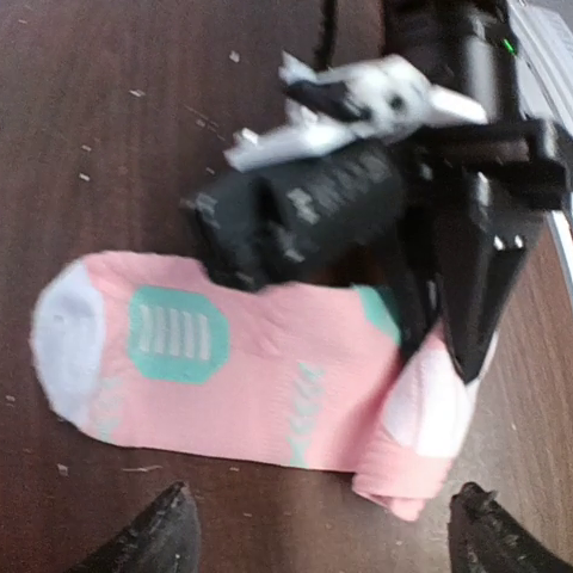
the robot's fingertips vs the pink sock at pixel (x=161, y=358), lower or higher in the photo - lower
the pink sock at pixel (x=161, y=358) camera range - 17.0cm
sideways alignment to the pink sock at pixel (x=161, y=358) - 7.3cm left
